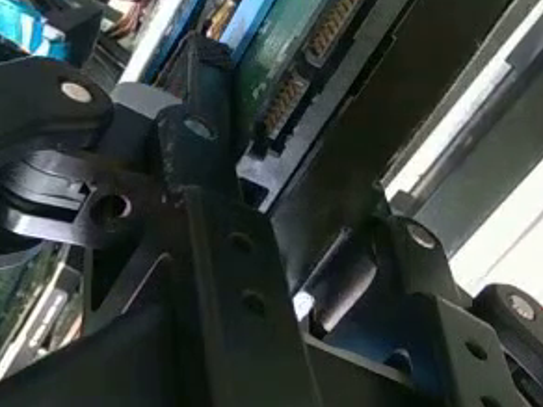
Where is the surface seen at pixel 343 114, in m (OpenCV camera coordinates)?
(0.012, -0.015, 0.124)

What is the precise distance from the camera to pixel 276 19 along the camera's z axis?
0.142 meters

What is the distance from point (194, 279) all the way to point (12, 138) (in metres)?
0.031

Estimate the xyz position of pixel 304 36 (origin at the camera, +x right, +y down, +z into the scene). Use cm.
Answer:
(0.5, -2.8, 12.3)

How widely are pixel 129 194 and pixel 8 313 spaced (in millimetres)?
337

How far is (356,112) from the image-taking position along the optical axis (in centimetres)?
12.3

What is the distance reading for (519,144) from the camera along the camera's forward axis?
196 millimetres

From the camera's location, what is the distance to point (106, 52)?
0.278m

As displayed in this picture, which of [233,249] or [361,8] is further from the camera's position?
[361,8]

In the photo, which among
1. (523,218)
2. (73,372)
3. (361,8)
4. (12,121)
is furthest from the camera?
(523,218)

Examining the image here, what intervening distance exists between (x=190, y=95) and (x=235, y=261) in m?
0.054

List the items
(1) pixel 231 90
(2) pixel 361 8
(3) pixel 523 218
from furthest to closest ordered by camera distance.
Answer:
(3) pixel 523 218 > (1) pixel 231 90 > (2) pixel 361 8

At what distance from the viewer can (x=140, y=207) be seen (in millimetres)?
108

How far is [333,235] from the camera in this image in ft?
0.434

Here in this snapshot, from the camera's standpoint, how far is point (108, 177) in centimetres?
11.0

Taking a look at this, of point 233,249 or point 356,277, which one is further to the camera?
point 356,277

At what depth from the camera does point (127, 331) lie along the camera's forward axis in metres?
0.079

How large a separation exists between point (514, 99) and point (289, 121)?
87 millimetres

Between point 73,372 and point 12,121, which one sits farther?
point 12,121

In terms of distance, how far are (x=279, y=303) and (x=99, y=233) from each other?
0.037 metres

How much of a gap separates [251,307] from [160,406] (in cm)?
1.6

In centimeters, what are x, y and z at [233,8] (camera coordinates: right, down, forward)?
(-0.9, -4.4, 16.4)

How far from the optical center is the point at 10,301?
16.31 inches
